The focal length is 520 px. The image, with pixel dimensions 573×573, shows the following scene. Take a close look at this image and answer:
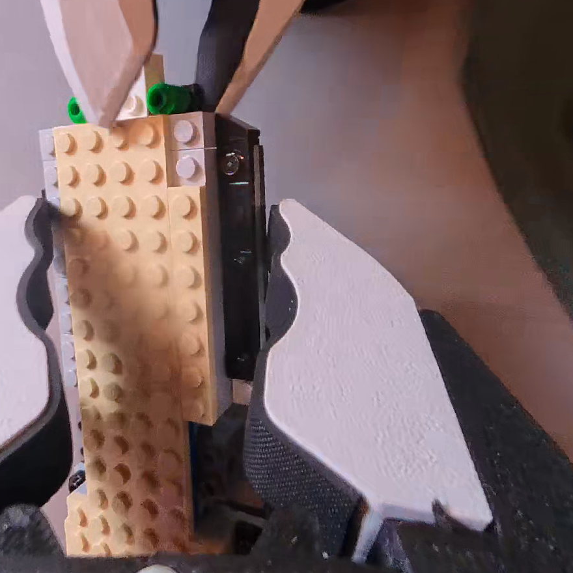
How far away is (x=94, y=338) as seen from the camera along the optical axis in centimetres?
12.7

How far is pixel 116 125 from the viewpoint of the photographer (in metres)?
0.113

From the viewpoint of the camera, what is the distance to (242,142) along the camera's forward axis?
11.8 centimetres

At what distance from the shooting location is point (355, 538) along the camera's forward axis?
0.072m

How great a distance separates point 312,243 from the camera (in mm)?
113

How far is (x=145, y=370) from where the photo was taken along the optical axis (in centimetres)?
12.6

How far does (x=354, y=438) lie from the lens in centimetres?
7.6

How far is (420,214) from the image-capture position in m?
0.220

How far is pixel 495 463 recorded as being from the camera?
0.077 metres
